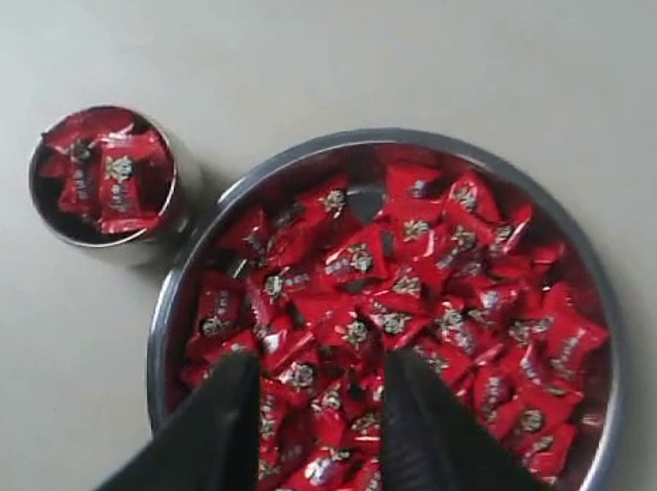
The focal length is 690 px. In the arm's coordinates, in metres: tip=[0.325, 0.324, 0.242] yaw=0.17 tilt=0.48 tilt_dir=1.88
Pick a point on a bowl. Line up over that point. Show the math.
Bowl: pixel (360, 153)
Going straight down, the gripper lands at: (347, 334)
Offset right in the image: about 0.006 m
Offset up in the image: about 0.093 m
Image right, in the arm's axes = (cos(yaw), sin(yaw)) = (cos(0.17), sin(0.17)) = (0.986, 0.169)
Image up, in the arm's axes = (-sin(yaw), cos(yaw)) = (-0.169, 0.986)
Move = offset right * image right + offset up * image up = 0.006 * (0.986, 0.169) + 0.093 * (-0.169, 0.986) = (-0.010, 0.093) m
Target = tip + move = (0.325, 0.324) + (-0.010, 0.093) = (0.315, 0.417) m
Length of the move = sqrt((-0.010)^2 + 0.093^2) = 0.094 m
Already lined up (within 0.02 m)? 0.094 >= 0.02, so no
